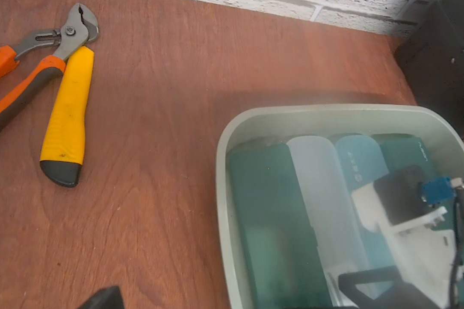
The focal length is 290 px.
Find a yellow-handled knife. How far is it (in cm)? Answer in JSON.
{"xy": [63, 147], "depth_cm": 27.6}
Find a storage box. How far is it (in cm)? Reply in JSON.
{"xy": [271, 123], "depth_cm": 32.9}
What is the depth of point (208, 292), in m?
0.279
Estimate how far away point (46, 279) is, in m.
0.245
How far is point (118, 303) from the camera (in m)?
0.090
